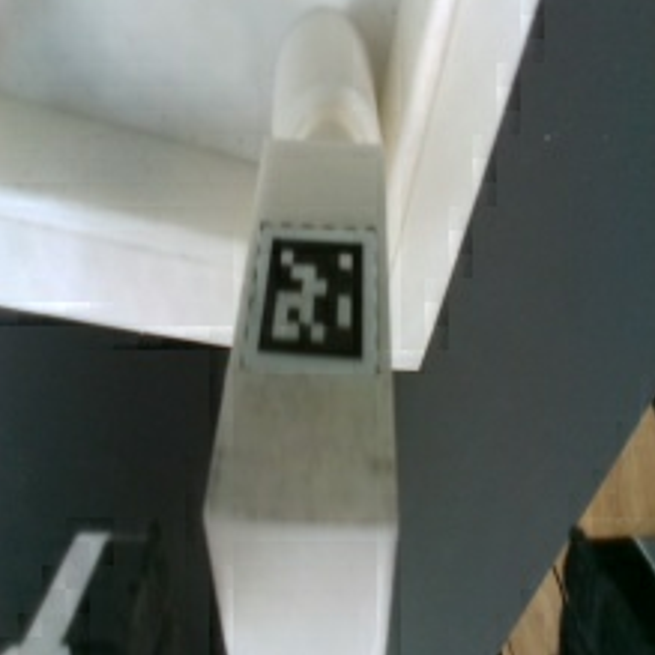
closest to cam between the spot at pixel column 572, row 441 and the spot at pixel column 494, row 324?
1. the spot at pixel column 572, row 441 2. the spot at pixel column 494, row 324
2
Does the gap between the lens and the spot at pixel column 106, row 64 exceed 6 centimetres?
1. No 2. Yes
2
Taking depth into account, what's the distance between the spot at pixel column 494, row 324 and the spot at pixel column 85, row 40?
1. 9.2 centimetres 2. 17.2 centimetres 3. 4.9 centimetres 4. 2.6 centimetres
2
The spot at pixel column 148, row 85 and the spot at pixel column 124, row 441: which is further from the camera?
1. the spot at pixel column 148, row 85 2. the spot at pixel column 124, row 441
2
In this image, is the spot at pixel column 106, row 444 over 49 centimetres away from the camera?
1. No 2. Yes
1
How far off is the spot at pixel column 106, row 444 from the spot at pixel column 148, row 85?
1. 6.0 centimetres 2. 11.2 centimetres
2
